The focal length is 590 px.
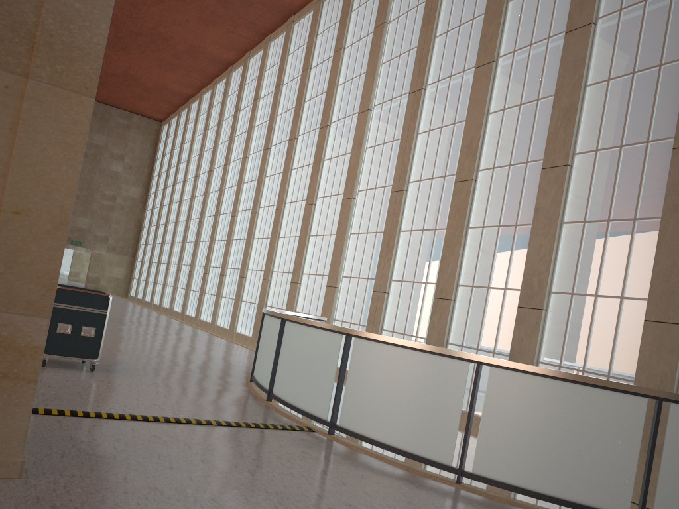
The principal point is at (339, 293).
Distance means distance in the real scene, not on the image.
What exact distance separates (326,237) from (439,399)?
16.5 m

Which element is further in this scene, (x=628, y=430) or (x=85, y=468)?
(x=628, y=430)

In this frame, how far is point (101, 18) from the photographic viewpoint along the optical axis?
5.41 meters

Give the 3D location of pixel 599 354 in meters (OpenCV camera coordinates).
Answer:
(5.56, 1.31, 12.53)

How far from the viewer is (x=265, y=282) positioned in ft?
93.3

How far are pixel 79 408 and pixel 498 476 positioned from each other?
5.82 meters

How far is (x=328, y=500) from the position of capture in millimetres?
6265

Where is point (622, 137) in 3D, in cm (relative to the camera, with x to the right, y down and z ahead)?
(625, -343, 1295)

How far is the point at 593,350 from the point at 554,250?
2587 millimetres

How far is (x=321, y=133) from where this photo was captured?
85.3ft

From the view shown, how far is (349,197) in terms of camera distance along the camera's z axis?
2282cm

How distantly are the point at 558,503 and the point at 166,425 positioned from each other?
5.27 metres

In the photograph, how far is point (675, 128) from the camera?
12.0m

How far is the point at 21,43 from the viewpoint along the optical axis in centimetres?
513

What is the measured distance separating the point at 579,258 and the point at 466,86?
742 centimetres

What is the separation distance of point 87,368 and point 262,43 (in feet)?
95.2

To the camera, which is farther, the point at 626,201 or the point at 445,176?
the point at 445,176

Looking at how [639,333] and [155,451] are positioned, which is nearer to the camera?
[155,451]

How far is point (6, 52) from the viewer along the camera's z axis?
16.7 ft

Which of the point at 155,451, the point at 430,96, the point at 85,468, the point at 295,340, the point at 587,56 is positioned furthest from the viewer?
the point at 430,96

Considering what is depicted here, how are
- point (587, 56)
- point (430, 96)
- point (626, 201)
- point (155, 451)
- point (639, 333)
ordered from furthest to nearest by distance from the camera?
point (430, 96), point (587, 56), point (626, 201), point (639, 333), point (155, 451)

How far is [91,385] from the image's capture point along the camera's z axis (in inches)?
395

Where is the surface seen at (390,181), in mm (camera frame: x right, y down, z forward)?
(1796, -3933, 20774)
